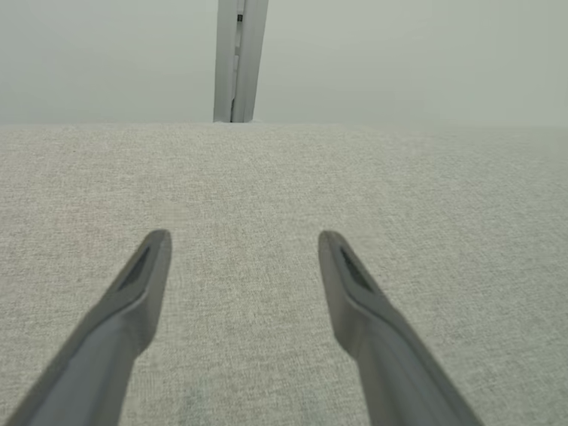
In this picture, how far from the camera is the spot at pixel (25, 63)?
509 mm
How far are the spot at pixel (25, 63) and the spot at pixel (277, 333) from each other?
584 mm
What depth does the camera see the spot at pixel (399, 412) at?
62 mm
